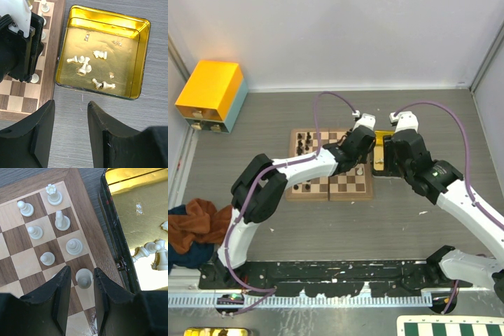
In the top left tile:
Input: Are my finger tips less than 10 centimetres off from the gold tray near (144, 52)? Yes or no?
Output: No.
